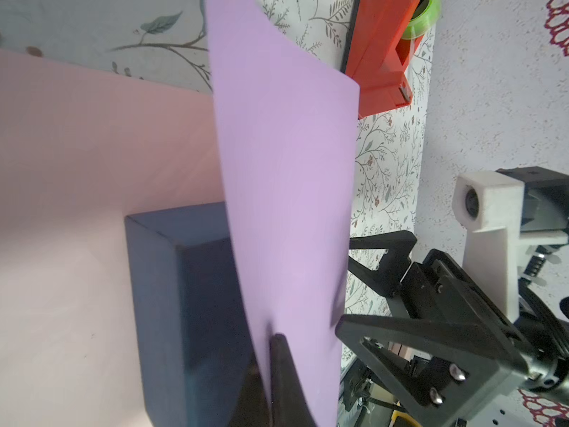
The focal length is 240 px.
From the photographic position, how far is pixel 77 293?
0.12 metres

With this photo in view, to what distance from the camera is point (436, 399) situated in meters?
0.14

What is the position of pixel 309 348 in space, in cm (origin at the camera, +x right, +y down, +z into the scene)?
(1.3, 6.6, 12.6)

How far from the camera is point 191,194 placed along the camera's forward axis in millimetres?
155

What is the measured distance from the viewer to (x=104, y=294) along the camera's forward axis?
0.13m

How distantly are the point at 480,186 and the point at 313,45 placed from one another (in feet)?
0.59

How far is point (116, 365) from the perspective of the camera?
135 mm

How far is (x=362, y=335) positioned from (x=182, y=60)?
19.2cm

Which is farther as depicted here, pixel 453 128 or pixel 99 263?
pixel 453 128

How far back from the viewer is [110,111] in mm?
119

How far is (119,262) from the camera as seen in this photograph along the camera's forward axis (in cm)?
13.0

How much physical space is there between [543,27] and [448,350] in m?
0.65

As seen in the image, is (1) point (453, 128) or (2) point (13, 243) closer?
(2) point (13, 243)

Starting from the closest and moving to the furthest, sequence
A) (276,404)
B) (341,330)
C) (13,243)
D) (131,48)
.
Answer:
(276,404) → (13,243) → (131,48) → (341,330)

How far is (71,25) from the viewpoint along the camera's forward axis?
0.341 feet

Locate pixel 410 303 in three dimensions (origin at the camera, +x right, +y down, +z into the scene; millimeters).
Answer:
(120, 80, 233)

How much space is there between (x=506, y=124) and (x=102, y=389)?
73.5 cm
